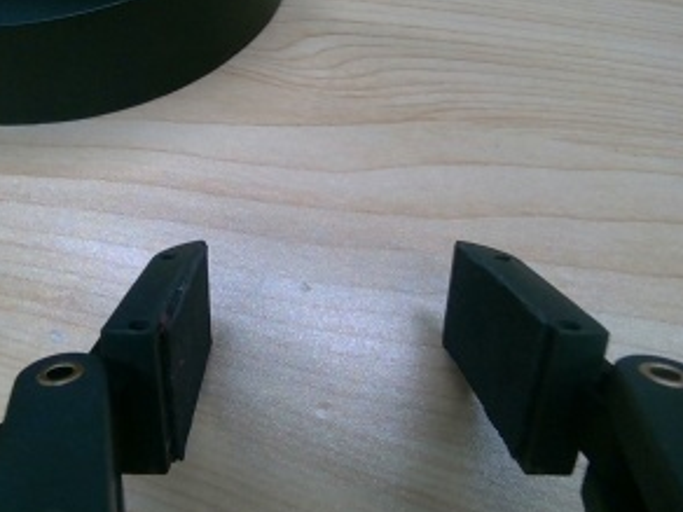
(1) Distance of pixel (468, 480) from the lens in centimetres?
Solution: 9.9 cm
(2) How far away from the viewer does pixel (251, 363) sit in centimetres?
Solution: 10.6 cm
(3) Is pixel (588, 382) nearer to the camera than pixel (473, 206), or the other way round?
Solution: Pixel (588, 382)
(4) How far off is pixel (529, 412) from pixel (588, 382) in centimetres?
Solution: 0.9 cm
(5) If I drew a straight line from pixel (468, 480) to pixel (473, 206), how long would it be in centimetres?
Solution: 6.5 cm
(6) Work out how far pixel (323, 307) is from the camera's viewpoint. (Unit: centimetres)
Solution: 11.4 cm
